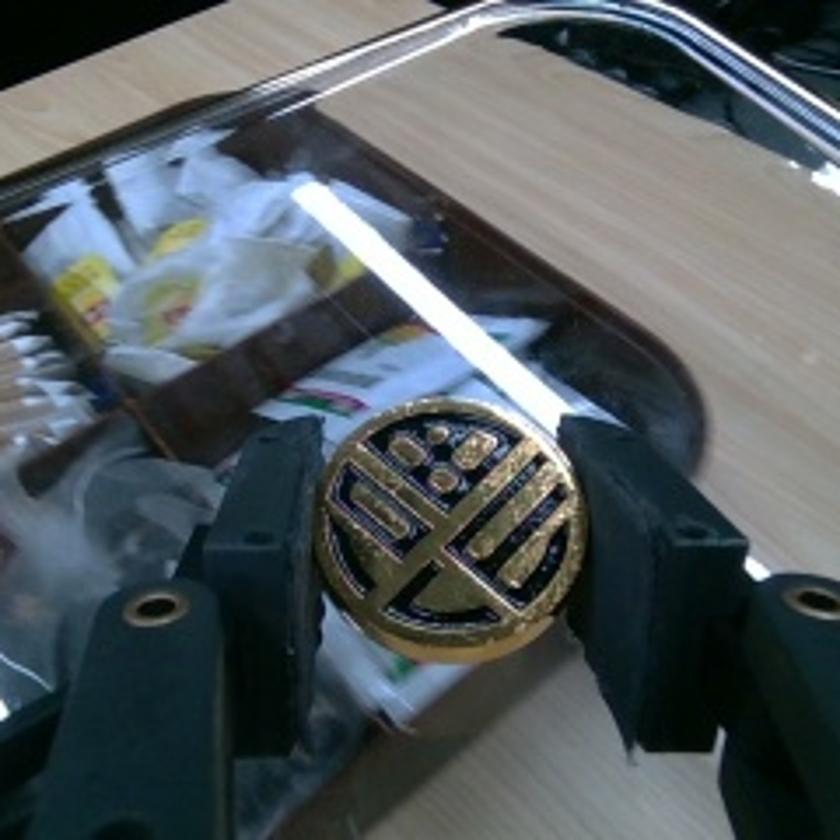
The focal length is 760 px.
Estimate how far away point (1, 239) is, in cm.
29.6
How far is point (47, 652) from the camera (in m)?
0.175
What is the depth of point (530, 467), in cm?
9.0
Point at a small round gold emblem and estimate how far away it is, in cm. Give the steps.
Location: (449, 540)
Edges: (451, 400), (451, 659)
Span in pixels = 659 - 400 = 259 px
Real span ≈ 3.1 cm
Distance = focal length * real span / span in pixels = 760 * 3.1 / 259 = 9.1 cm
